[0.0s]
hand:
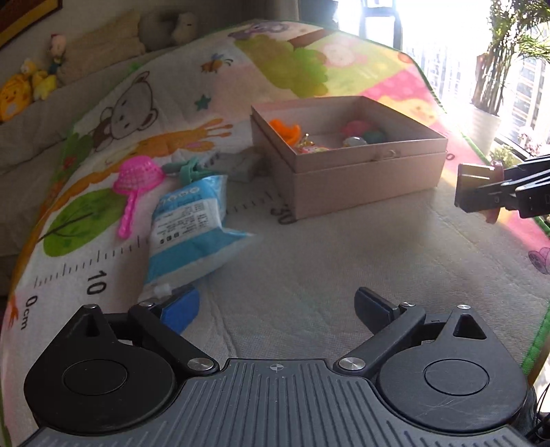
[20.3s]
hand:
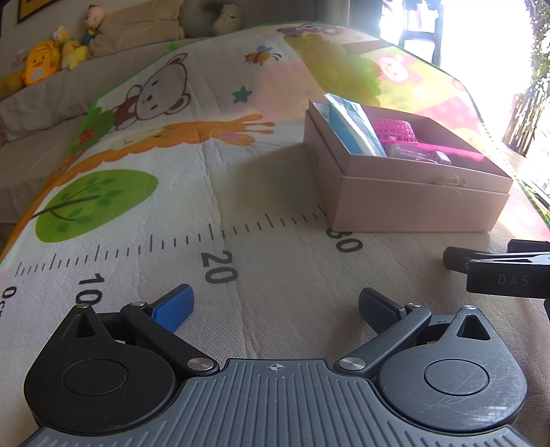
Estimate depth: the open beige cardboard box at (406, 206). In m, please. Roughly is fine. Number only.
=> 0.19
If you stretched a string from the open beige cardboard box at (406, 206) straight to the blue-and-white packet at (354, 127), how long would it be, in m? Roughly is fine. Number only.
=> 0.08
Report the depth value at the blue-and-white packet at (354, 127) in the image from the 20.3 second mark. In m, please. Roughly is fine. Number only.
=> 0.21
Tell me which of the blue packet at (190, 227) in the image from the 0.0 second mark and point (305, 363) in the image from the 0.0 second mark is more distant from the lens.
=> blue packet at (190, 227) in the image from the 0.0 second mark
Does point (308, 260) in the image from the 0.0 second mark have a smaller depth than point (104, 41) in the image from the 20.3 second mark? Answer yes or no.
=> Yes
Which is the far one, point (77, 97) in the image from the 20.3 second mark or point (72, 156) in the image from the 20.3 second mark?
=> point (77, 97) in the image from the 20.3 second mark
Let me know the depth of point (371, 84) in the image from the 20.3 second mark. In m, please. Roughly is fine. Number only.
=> 0.45
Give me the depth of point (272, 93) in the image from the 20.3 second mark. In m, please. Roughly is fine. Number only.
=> 0.48
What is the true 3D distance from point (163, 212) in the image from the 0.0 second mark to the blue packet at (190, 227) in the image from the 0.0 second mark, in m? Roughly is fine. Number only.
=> 0.04
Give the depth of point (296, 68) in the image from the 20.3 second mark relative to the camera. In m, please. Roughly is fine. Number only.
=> 0.47
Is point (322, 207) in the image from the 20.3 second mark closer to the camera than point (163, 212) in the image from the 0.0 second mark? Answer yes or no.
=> No
